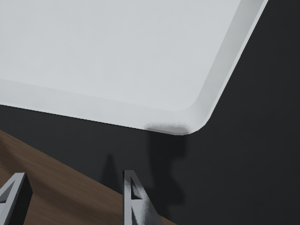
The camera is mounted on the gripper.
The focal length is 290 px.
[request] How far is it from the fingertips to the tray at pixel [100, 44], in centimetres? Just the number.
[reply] 19.4
